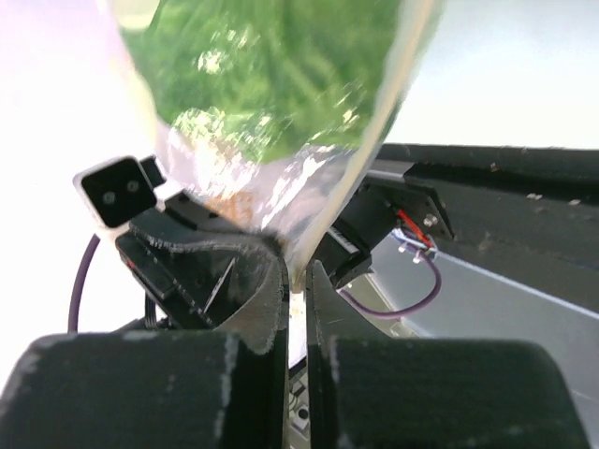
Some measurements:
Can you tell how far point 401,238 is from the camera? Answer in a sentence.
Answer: Seen from the camera, point 401,238 lies at a depth of 50.1 cm.
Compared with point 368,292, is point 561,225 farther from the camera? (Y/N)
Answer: N.
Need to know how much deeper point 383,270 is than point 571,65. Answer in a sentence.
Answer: The camera's distance to point 383,270 is greater than its distance to point 571,65 by 54.6 cm.
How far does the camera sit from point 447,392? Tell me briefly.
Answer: In camera coordinates, point 447,392 has a depth of 3.0 cm.
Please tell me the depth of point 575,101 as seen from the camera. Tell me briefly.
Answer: The picture puts point 575,101 at a depth of 19.3 cm.
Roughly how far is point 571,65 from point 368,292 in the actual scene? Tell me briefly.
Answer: The distance from point 571,65 to point 368,292 is 77.5 cm.
